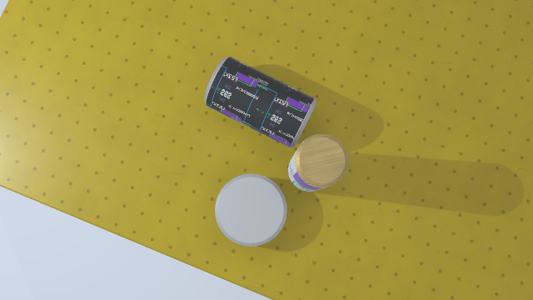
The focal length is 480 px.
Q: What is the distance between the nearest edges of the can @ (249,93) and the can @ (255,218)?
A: Around 0.04 meters.
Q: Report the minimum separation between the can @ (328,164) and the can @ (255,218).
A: Around 0.02 meters.
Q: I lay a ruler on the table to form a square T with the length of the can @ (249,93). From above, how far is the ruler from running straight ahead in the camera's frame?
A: Around 27°.
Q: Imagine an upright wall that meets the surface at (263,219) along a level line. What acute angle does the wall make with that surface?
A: Around 90°.
